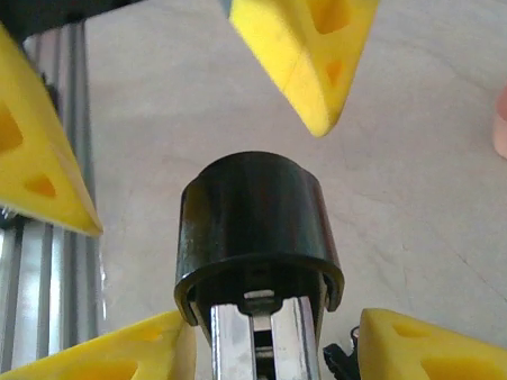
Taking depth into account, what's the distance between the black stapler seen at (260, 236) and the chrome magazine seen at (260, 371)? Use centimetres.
2.0 cm
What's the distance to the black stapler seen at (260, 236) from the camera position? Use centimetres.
6.4 cm
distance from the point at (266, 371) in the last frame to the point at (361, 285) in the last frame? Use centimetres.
25.0 cm
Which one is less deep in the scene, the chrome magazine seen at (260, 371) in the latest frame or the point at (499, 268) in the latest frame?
The chrome magazine seen at (260, 371) in the latest frame
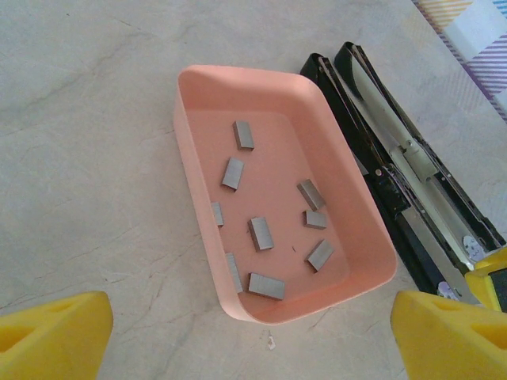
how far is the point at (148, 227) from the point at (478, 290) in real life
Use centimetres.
24.8 cm
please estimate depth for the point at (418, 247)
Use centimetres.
28.0 cm
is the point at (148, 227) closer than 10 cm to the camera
No
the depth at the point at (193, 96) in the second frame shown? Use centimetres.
24.4 cm
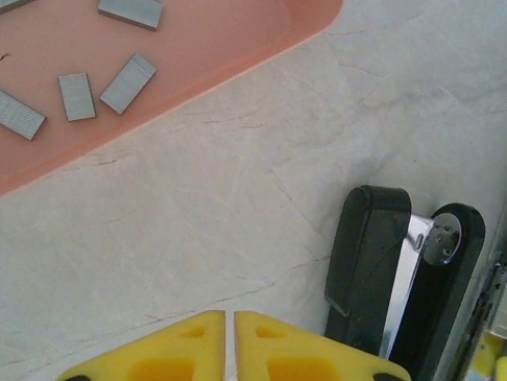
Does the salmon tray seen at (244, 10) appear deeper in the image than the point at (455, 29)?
No
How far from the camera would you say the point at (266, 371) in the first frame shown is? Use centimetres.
6.5 cm
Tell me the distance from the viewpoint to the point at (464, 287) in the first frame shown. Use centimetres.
28.3 cm
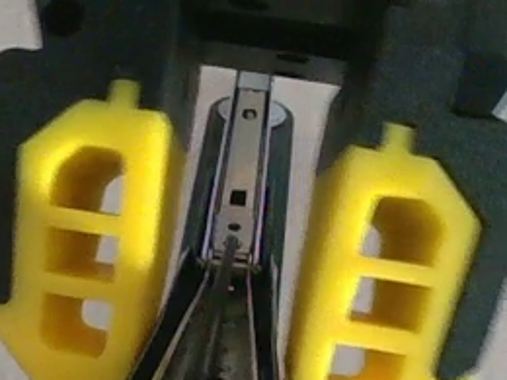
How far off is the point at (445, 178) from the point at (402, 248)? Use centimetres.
1.3 cm
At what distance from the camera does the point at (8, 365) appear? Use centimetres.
26.2 cm
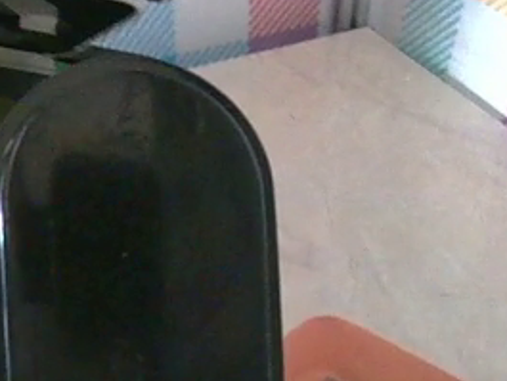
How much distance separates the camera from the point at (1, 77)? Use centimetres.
16.7 cm
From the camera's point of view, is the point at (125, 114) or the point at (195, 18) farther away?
The point at (195, 18)
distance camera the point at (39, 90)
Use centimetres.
6.8 cm
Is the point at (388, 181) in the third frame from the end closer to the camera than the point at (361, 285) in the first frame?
Yes
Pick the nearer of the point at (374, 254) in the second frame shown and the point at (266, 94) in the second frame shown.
The point at (374, 254) in the second frame shown
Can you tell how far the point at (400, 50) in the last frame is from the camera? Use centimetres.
83.1 cm
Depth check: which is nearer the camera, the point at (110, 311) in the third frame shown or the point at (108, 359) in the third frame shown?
The point at (108, 359) in the third frame shown
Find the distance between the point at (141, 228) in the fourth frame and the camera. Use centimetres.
11.0 cm
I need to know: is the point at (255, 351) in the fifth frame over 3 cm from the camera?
Yes
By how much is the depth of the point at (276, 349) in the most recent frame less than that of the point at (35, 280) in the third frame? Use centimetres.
11.0 cm
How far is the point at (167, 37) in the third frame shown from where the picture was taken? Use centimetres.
18.9 cm
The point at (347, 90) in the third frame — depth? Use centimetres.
21.9 cm
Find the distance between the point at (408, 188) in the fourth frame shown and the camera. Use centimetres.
10.6 cm
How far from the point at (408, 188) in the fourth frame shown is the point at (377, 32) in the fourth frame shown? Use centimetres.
2.2 cm
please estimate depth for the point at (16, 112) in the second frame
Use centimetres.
19.8 cm
